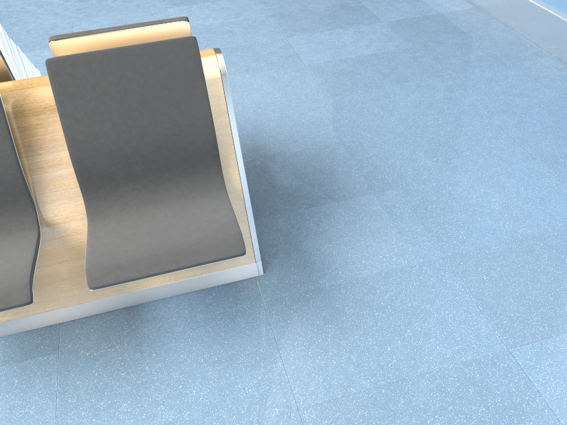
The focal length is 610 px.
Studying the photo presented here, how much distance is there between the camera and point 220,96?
219 cm

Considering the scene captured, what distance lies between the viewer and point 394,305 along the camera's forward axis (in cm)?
223

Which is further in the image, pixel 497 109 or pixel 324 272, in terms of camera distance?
pixel 497 109

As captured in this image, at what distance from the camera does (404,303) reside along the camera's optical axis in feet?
7.31

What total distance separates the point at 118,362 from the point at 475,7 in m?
3.78

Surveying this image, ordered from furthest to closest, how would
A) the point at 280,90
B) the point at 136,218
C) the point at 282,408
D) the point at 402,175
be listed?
the point at 280,90, the point at 402,175, the point at 136,218, the point at 282,408

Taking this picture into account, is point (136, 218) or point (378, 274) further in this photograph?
point (378, 274)

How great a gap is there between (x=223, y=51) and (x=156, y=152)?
88.6 inches

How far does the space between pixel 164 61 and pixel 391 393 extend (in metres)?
1.32

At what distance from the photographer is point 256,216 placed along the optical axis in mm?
2710

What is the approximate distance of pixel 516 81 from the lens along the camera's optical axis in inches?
140

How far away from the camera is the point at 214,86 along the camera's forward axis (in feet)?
7.13

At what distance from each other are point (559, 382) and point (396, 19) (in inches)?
127

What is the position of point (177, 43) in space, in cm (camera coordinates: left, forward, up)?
(35, 205, 56)

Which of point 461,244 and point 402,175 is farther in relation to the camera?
point 402,175

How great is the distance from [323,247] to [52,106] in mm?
1149

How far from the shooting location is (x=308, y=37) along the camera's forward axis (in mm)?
4298

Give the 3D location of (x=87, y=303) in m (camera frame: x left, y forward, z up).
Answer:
(0.72, 2.29, -0.34)

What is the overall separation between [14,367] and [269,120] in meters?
1.83

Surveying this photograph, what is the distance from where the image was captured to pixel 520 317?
2.13 meters

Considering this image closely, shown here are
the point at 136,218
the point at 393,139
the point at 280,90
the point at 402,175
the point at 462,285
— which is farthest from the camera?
the point at 280,90

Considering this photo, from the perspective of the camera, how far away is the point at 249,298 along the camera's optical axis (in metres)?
2.31

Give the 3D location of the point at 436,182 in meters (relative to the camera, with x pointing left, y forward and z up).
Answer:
(-0.71, 2.81, 0.14)
